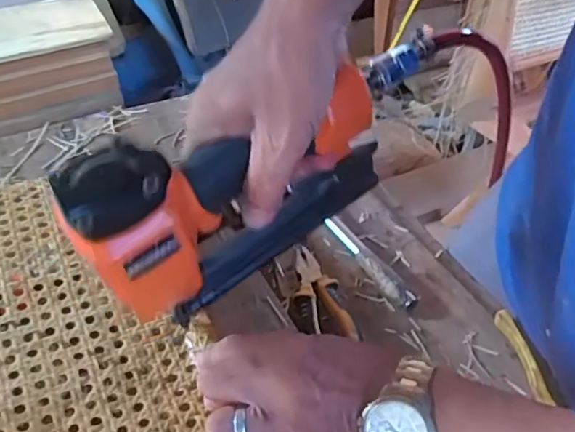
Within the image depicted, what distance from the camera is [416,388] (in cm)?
33.3

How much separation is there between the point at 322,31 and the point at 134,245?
14.9 cm

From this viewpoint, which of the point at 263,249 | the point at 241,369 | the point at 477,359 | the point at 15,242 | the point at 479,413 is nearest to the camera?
the point at 479,413

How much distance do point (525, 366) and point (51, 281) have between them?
43.2cm

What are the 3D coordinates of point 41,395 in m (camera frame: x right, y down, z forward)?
(-0.166, 0.121, 0.386)

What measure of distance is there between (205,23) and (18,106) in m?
0.745

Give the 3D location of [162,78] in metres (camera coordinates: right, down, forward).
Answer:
(-0.509, -0.562, 2.302)

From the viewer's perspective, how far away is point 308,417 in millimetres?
332

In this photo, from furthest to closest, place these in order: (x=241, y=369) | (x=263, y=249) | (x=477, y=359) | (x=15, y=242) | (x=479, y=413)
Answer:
(x=477, y=359) → (x=15, y=242) → (x=263, y=249) → (x=241, y=369) → (x=479, y=413)

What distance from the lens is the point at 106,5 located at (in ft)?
7.703

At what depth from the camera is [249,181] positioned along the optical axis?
0.325 meters

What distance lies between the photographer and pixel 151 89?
89.02 inches

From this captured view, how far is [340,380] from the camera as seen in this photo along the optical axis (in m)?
0.344

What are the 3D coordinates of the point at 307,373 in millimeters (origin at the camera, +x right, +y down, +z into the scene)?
(12, 96, 341)

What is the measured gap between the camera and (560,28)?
1408 mm

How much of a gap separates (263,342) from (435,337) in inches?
10.47

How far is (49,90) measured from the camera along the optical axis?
190.5 cm

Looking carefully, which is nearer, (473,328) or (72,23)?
(473,328)

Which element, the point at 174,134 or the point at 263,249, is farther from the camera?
the point at 174,134

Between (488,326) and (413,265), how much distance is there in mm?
110

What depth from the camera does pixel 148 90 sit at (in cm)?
225.1

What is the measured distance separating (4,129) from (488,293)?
5.901 feet
